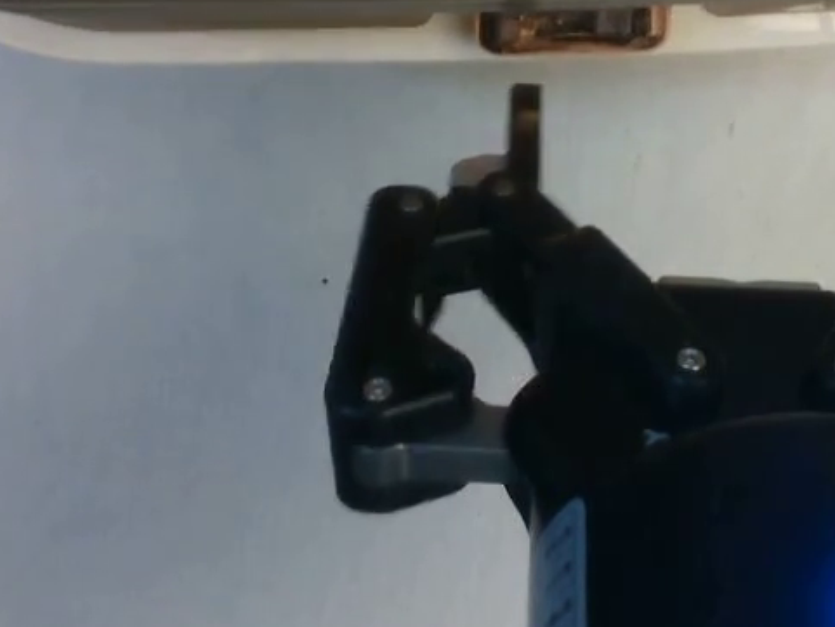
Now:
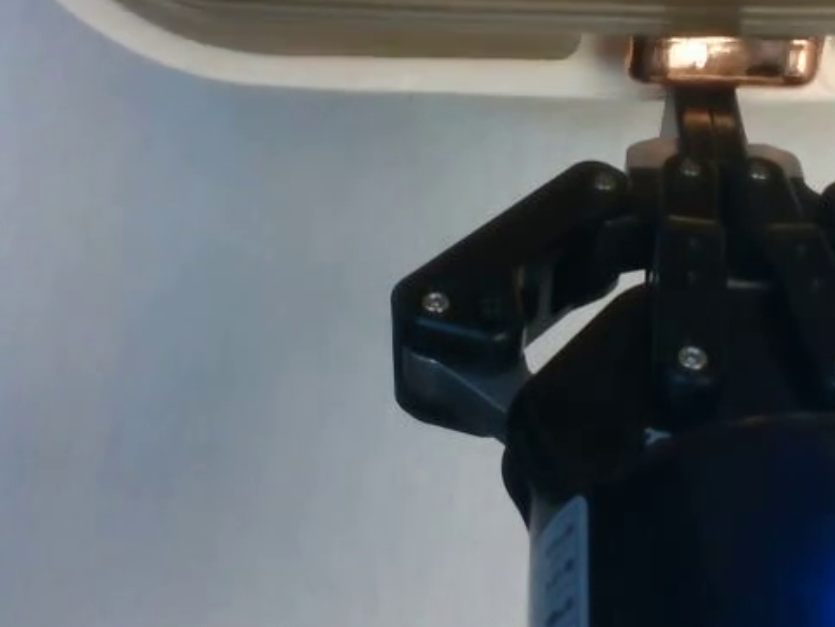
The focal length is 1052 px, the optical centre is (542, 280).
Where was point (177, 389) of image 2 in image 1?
[102, 355]
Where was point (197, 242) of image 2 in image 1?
[105, 203]
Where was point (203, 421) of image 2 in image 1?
[132, 386]
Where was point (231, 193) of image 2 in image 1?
[135, 150]
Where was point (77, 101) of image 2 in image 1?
out of view
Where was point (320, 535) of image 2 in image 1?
[263, 496]
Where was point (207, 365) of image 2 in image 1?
[129, 329]
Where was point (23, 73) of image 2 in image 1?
out of view
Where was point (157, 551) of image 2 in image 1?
[99, 519]
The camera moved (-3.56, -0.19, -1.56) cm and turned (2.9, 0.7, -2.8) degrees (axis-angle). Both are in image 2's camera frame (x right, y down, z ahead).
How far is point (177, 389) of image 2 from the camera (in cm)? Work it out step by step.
In image 1: (102, 355)
Lens distortion: small
Without the rotation = (102, 355) rotated by (-2.9, -0.7, 2.8) degrees = (80, 387)
Parallax in x = 80 - 177 = -97 px
Pixels from centre = 80 - 542 = -462 px
Depth = (focal length · move right - pixels from centre · move ahead) / parallax = (1052 · (-3.56) - (-462) · (-1.56)) / (-97) = (-3745.12 - 720.72) / (-97) = -4465.84 / (-97) = 46.0 cm
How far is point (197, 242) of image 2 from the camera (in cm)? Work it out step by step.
In image 1: (105, 203)
Lens distortion: small
Without the rotation = (105, 203) rotated by (-2.9, -0.7, 2.8) degrees = (94, 235)
Parallax in x = 94 - 197 = -103 px
Pixels from centre = 94 - 542 = -448 px
Depth = (focal length · move right - pixels from centre · move ahead) / parallax = (1052 · (-3.56) - (-448) · (-1.56)) / (-103) = (-3745.12 - 698.88) / (-103) = -4444 / (-103) = 43.1 cm
